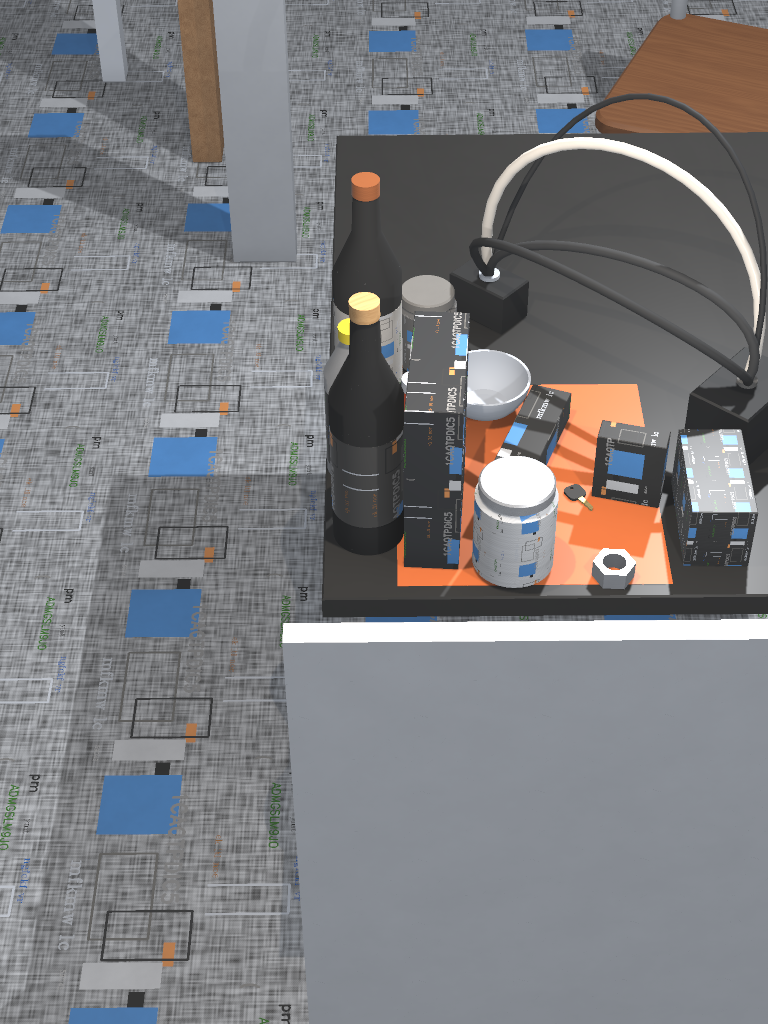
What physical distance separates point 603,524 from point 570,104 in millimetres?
2093

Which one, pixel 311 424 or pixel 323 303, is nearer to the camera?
pixel 311 424

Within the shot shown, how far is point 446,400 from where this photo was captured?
1654mm

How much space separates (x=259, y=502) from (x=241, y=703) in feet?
1.409

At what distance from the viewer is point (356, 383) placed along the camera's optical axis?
5.460 feet

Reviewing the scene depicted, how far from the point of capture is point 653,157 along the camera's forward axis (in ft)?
6.074

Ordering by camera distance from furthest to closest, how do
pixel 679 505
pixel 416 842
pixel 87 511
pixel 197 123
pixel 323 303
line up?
pixel 197 123
pixel 323 303
pixel 87 511
pixel 679 505
pixel 416 842

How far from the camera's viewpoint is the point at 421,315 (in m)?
1.755

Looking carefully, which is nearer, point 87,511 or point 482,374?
point 482,374

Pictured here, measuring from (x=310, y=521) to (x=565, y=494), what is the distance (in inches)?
37.10

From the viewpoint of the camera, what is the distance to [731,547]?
69.58 inches

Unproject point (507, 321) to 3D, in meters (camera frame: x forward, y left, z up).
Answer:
(2.075, -0.150, 0.231)

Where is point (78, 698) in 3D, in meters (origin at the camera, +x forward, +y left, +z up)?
(2.483, 0.444, -0.271)

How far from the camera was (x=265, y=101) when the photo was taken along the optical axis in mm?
3048

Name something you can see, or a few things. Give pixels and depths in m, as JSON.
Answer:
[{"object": "bowl", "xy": [495, 384], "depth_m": 1.995}, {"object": "box", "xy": [630, 463], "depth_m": 1.820}]

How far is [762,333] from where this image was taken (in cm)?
186.7

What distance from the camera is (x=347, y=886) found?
147.3cm

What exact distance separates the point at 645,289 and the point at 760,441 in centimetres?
33.8
